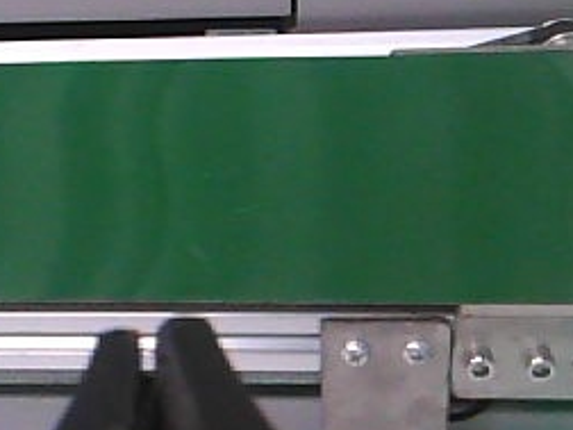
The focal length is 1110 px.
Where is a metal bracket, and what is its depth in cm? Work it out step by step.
Position in the image: (385, 367)
Edge pixels: (324, 415), (446, 415)
Size in pixels = 446 − 324 = 122 px
Real size ≈ 3.3 cm
Depth = focal length × real size / size in pixels = 1110 × 3.3 / 122 = 30.0 cm
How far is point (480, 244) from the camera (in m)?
0.317
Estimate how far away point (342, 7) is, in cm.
61.0
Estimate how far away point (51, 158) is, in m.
0.379
